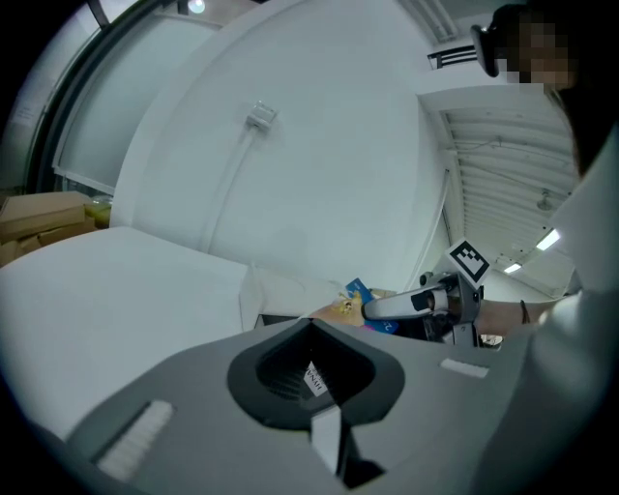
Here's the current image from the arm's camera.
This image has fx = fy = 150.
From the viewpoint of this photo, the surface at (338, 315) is 6.5 inches away.
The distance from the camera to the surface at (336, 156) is 23.2 inches.
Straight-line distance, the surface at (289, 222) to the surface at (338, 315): 18.7 inches.
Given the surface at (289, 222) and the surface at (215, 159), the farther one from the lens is the surface at (289, 222).
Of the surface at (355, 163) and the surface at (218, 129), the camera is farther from the surface at (355, 163).
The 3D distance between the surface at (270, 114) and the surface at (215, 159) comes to 9.6 inches.
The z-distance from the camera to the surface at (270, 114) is 15.6 inches.
